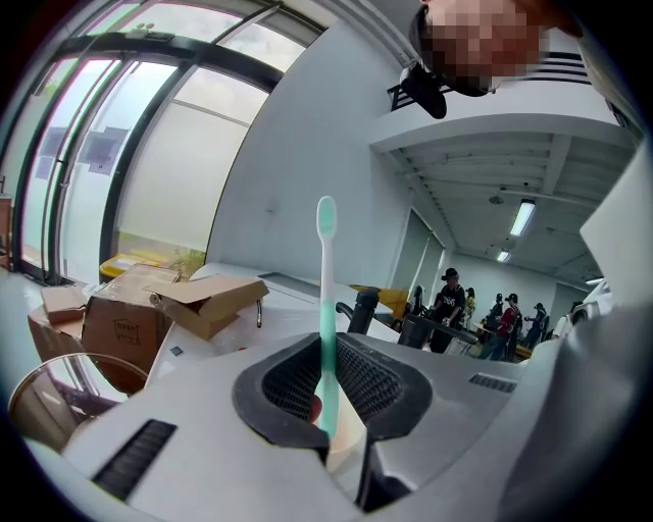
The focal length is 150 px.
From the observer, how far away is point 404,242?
2.69 m

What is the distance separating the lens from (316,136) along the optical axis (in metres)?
1.20

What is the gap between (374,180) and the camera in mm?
1737

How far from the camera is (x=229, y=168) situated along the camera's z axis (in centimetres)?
111.6

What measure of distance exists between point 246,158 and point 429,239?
13.416ft

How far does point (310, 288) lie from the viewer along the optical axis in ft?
3.06

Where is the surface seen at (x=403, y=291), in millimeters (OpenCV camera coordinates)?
(1469, 601, 2695)

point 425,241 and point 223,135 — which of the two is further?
point 425,241

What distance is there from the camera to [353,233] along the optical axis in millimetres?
1701

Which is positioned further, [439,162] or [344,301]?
[439,162]

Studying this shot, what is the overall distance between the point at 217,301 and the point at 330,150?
1.57 m

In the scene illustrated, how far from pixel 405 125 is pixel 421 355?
2.00m

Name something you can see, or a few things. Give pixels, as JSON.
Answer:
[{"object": "toothbrush", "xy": [327, 296]}]

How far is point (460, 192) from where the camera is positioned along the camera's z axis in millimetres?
2011

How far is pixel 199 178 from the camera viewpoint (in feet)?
3.29

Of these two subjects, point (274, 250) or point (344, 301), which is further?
point (274, 250)

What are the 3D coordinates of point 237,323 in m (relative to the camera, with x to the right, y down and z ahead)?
(-0.229, 0.168, 0.351)

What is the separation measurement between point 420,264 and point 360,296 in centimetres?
388.0
